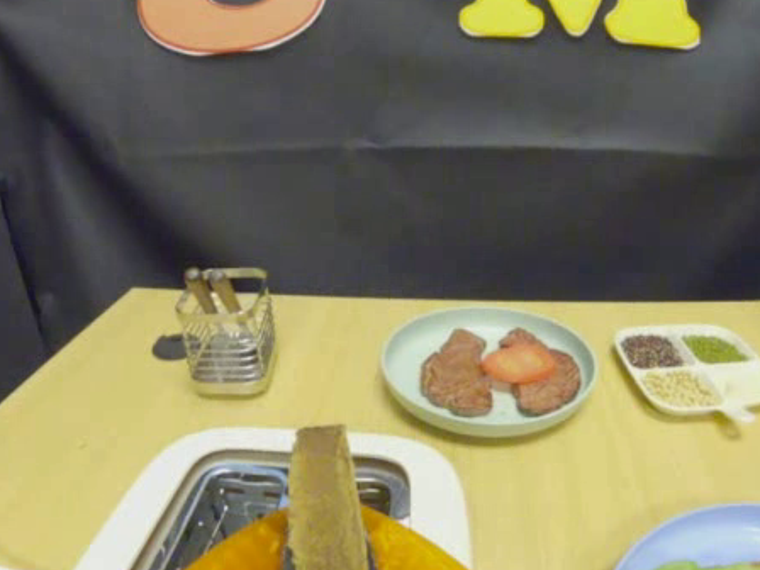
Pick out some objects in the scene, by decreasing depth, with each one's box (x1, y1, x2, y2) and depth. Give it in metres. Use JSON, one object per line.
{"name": "light green plate", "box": [382, 307, 597, 438], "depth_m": 0.517}
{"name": "brown meat patty", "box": [421, 329, 492, 417], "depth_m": 0.476}
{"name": "metal wire basket", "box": [176, 268, 275, 397], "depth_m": 0.469}
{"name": "brown meat patty", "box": [500, 329, 582, 416], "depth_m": 0.443}

